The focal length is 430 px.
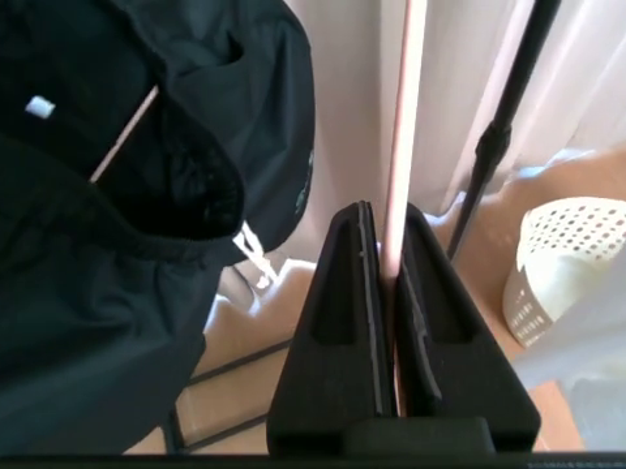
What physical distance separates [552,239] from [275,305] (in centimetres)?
80.1

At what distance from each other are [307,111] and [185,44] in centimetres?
20.6

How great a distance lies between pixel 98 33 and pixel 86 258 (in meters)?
0.150

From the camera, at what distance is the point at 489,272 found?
1.245 metres

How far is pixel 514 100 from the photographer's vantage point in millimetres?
407

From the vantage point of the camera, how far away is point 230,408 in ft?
3.843

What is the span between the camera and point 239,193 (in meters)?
0.350

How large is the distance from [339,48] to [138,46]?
1.370 feet

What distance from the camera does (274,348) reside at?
1.224 m

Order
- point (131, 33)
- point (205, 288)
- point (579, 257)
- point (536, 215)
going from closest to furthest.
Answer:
point (131, 33), point (205, 288), point (536, 215), point (579, 257)

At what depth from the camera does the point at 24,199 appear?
0.818ft

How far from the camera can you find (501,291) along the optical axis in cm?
121.2

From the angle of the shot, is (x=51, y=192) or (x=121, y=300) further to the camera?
(x=121, y=300)

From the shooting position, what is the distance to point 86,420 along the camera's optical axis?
357 mm

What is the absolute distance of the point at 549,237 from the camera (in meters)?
1.112

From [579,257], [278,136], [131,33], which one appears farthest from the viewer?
[579,257]

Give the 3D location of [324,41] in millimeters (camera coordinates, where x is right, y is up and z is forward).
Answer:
(18, 298, 659)

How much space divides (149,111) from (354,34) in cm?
40.6

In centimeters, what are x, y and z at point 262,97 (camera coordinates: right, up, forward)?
(-5.3, 14.6, 46.1)

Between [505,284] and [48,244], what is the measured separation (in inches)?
47.34

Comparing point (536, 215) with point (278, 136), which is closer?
point (278, 136)

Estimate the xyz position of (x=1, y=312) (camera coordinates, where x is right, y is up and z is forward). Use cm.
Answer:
(-18.0, -4.5, 26.2)

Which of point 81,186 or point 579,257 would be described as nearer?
point 81,186
